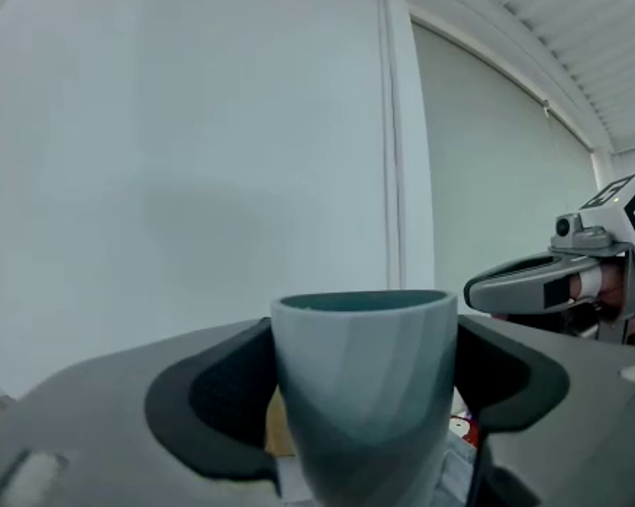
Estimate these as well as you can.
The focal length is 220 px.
**Question:** Which has the larger distance to the camera, point (260, 102) or point (525, 176)?
**Answer:** Point (525, 176).

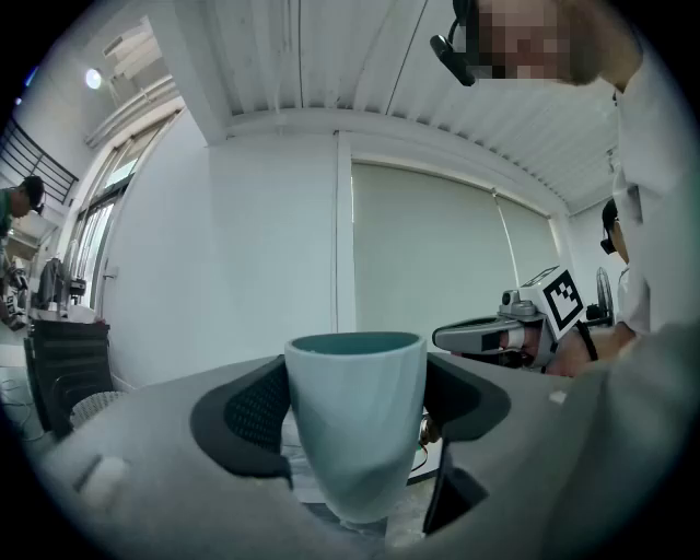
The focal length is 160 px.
**Question:** Which has the larger distance to the camera, point (351, 314) or the teal cup at (356, 421)?
**Answer:** Point (351, 314).

